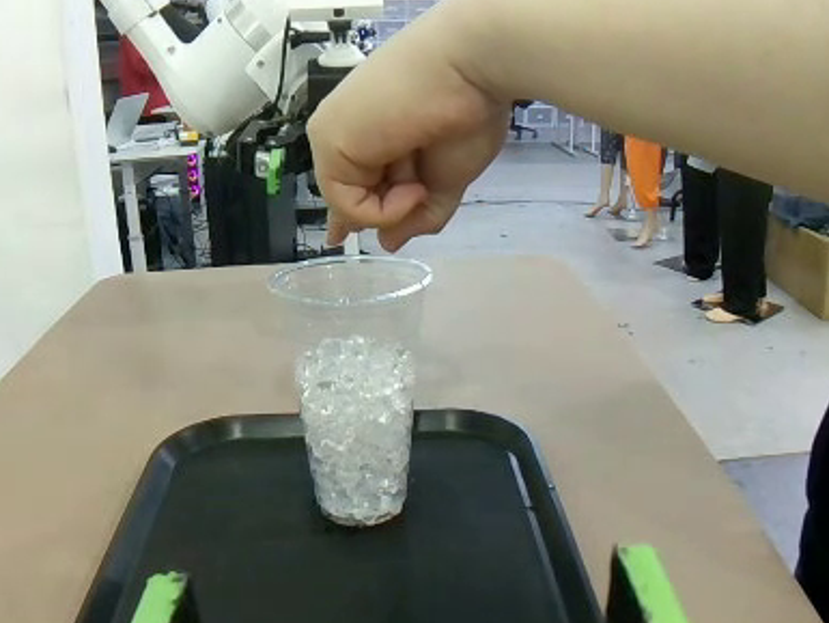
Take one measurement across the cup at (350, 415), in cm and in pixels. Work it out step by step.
True size ≈ 15.2 cm
Edge pixels: (350, 257), (350, 524)
Apparent size = 524 - 257 = 267 px
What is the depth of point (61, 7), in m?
1.676
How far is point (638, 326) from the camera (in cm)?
304.8
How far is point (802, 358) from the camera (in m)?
2.639
